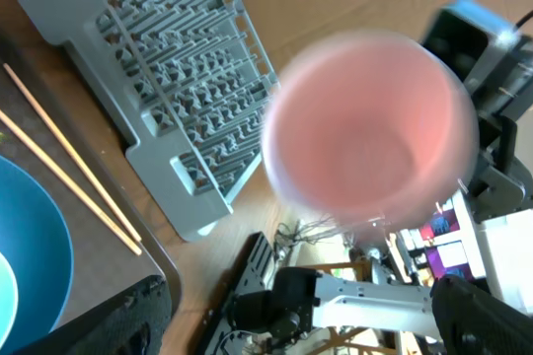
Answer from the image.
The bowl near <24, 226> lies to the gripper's left.
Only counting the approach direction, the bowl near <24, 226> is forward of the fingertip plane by 16.5 centimeters.
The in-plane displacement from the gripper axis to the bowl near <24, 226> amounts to 24.7 centimeters left and 9.2 centimeters down.
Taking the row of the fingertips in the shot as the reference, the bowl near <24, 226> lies above it.
